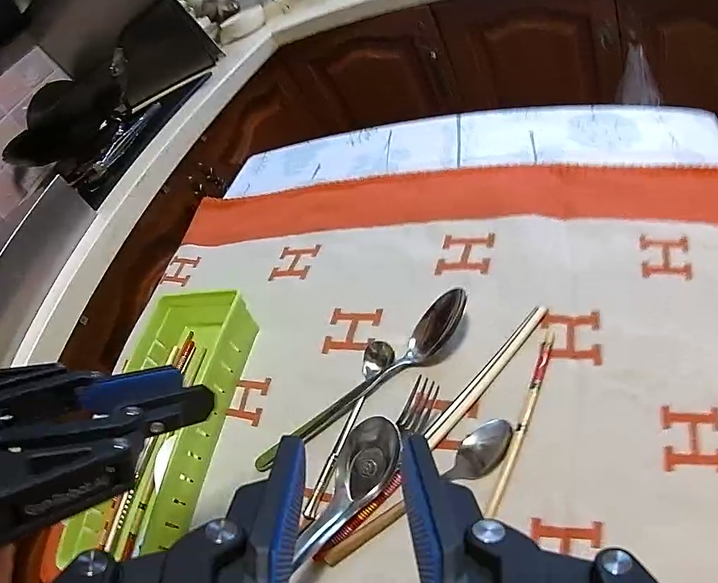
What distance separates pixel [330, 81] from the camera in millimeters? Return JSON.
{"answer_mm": 922}

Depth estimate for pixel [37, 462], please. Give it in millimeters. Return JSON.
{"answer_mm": 108}

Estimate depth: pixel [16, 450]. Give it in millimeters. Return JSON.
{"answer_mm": 111}

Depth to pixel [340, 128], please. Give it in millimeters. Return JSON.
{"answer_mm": 1026}

